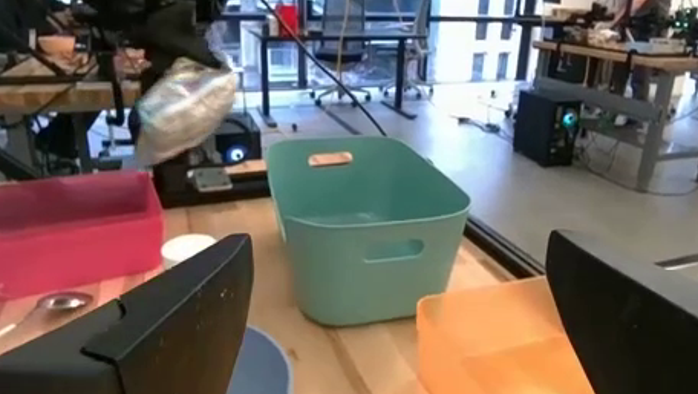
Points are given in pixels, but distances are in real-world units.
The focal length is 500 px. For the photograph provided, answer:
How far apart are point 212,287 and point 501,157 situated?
3.998 m

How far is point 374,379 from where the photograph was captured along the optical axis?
1.419ft

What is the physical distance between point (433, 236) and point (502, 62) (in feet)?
16.960

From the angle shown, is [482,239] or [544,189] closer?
[482,239]

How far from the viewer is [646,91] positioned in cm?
336.6

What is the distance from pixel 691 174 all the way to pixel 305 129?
3038mm

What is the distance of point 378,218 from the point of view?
701 mm

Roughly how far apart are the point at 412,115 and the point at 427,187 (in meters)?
4.539

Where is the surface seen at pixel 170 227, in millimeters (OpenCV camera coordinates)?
(-243, 41, 692)

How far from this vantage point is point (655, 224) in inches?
110.19

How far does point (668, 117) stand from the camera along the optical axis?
319.7 centimetres

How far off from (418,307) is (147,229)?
313 millimetres

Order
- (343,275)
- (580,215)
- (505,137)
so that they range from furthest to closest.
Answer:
1. (505,137)
2. (580,215)
3. (343,275)

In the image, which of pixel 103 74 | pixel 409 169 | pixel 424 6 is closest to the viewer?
pixel 409 169

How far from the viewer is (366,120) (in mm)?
4717

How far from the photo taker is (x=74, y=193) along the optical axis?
0.664 metres

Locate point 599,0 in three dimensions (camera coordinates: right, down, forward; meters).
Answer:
(2.049, -1.602, 3.932)

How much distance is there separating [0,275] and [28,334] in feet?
0.245

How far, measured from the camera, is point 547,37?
12.361 ft

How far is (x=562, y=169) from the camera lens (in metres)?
3.633

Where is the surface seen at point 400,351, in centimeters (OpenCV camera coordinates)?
(4.7, 14.1, 46.4)

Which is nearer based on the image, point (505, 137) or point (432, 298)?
point (432, 298)

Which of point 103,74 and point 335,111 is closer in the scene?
point 103,74
